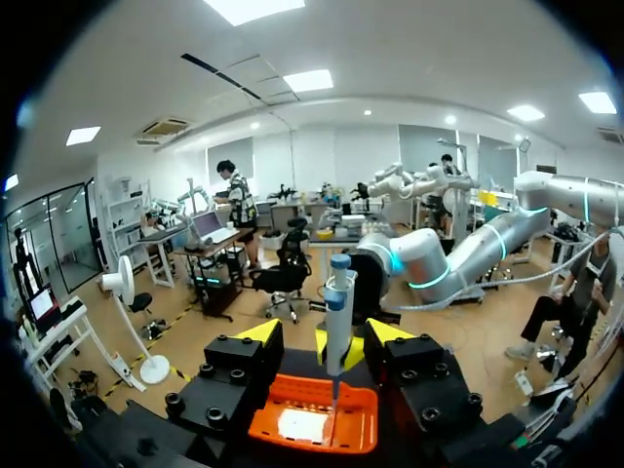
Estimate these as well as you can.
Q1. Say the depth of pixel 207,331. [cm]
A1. Looks like 160.7 cm.

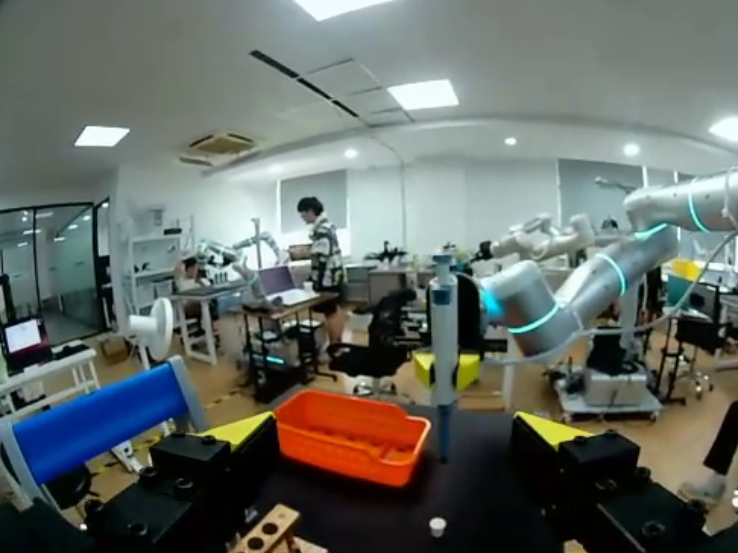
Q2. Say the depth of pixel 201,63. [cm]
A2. Looks like 178.6 cm.

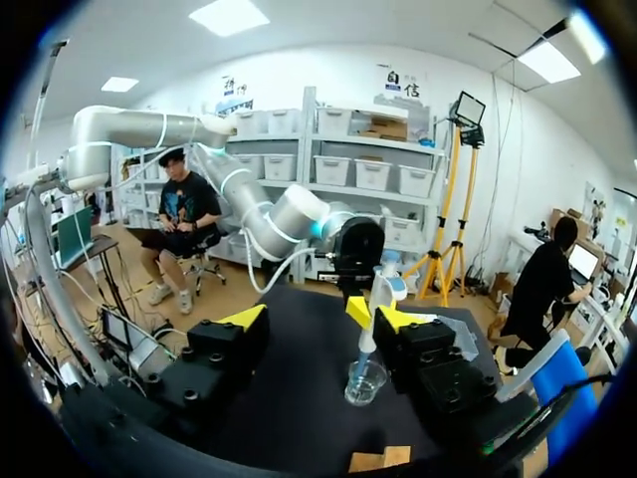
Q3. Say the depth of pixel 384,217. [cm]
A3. Looks like 164.1 cm.

